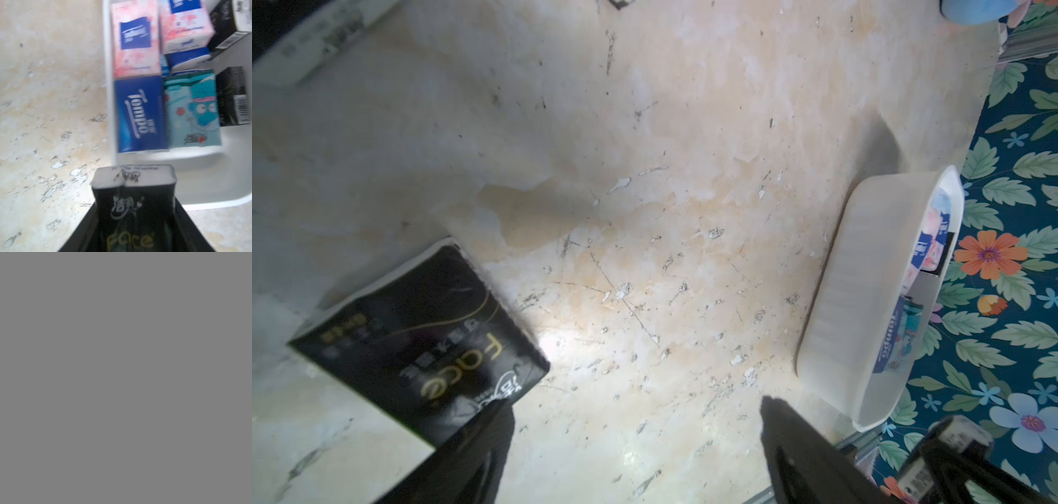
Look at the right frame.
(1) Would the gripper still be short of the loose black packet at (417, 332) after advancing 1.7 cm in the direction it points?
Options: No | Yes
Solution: No
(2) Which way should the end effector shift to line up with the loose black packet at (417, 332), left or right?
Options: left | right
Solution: left
